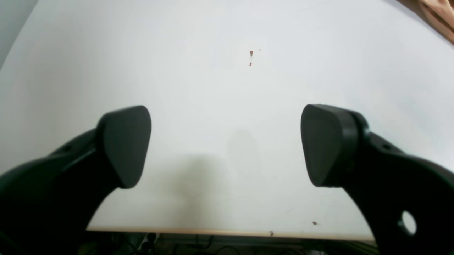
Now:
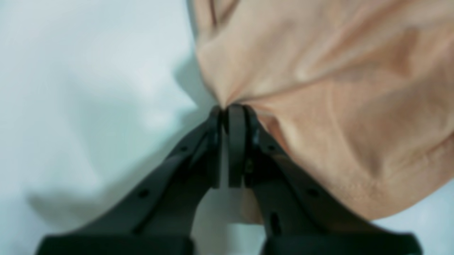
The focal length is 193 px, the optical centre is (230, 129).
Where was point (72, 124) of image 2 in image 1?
[232, 21]
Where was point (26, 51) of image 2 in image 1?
out of view
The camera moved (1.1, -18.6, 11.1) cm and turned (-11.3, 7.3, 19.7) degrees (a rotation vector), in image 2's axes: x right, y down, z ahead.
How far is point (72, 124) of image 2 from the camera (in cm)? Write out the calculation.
Match in image 1: (232, 21)
Lens distortion: small
Without the rotation = (232, 21) rotated by (11.3, -7.3, -19.7) degrees = (156, -27)
Disparity in y = -27 - 124 = -151 px
Pixels from centre = -27 - 129 = -156 px
Depth = (focal length · move down - pixels from centre · move ahead) / disparity = (193 · (-18.6) - (-156) · 11.1) / (-151) = (-3589.8 - (-1731.6)) / (-151) = -1858.2 / (-151) = 12.3 cm
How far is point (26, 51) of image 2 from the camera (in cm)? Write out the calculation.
Match in image 1: out of view, so can't triangulate
Depth by eye ≈ 13.4 cm
